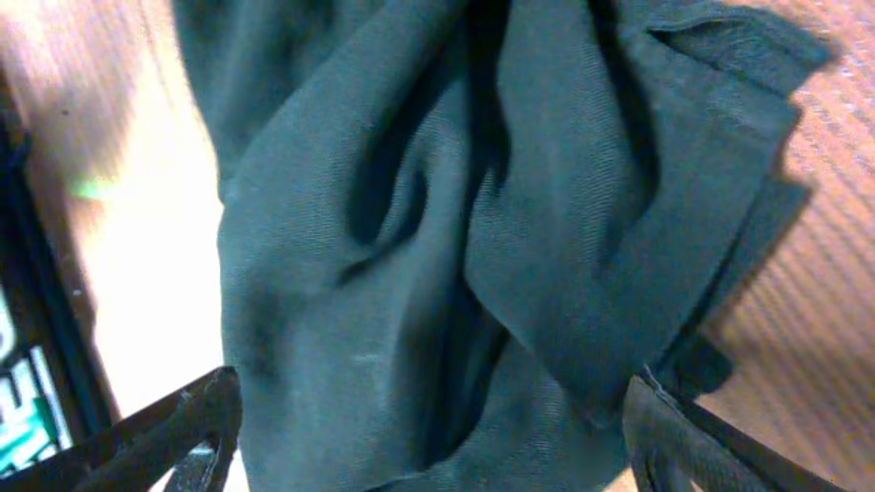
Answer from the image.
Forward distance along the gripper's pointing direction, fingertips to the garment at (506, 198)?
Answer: 2.0 inches
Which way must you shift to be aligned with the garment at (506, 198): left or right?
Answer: Right
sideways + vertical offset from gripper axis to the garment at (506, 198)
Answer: Right: 0.8 inches and up: 1.2 inches
